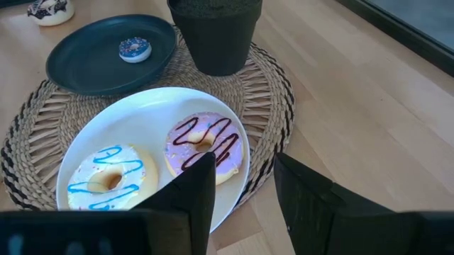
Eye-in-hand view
**Question:** If this photo were flipped top-to-bottom, on which side of centre would the white plate at (x=136, y=121) be: left or right?
**Answer:** left

**Question:** After exchanging the two side halves of this picture, would the right half contain the black plate at (x=87, y=69)?
**Answer:** yes

**Question:** Hooking the black plate at (x=87, y=69) and towing it rightward across the picture would take it which way, toward the centre or away from the centre?
**Answer:** toward the centre

